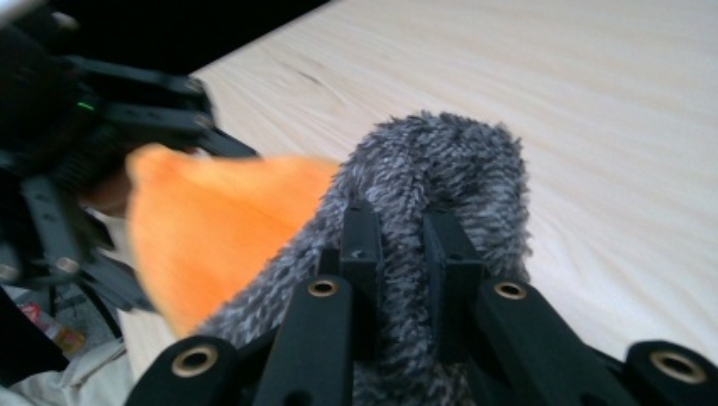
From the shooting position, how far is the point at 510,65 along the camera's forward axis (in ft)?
1.169

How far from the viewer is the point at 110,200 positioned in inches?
7.47

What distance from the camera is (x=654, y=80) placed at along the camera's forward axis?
29.6 cm

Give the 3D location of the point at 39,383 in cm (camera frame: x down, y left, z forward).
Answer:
(17.6, 31.1, 35.7)

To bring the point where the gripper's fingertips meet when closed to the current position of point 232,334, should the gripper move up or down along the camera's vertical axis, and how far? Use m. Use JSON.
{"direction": "down", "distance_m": 0.024}

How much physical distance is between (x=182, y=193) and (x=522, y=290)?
0.135 m

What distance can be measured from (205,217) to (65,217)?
61mm

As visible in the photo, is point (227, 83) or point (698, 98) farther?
point (227, 83)

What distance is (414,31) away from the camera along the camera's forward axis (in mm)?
452

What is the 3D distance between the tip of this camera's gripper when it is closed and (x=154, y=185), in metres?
0.103

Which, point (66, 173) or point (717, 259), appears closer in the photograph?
point (66, 173)

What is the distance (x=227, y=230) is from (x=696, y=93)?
0.346m

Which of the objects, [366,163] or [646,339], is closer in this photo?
[366,163]

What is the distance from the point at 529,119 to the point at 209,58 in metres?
0.498

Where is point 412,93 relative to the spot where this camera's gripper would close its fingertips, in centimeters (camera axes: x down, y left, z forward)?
(-11.3, -4.4, 24.9)

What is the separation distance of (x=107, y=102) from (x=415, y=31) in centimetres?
37.3

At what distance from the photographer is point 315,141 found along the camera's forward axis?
1.129ft

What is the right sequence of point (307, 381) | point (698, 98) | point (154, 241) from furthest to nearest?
point (698, 98) > point (154, 241) > point (307, 381)

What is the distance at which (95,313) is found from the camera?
1.113m

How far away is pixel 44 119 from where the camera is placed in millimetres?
164

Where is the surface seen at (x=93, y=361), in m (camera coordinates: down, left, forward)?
(0.154, 0.257, 0.355)

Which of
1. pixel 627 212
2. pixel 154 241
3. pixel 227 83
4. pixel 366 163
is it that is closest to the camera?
pixel 366 163

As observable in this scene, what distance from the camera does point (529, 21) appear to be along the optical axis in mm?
406

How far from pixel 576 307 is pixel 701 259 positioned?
0.237ft

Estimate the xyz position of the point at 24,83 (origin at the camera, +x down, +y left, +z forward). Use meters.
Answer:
(-0.049, 0.138, 0.152)

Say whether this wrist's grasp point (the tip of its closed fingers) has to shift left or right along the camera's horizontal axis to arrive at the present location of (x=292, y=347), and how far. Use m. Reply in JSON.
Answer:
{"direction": "left", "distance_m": 0.018}

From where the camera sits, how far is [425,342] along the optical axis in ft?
0.255
